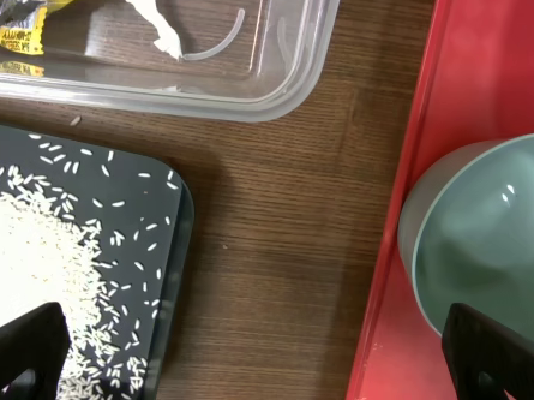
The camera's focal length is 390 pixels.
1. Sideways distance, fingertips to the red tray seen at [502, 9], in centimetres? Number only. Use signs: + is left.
-13.0
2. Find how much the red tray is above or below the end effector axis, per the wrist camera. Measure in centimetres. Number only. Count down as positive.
-6.6
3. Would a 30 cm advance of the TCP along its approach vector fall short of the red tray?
No
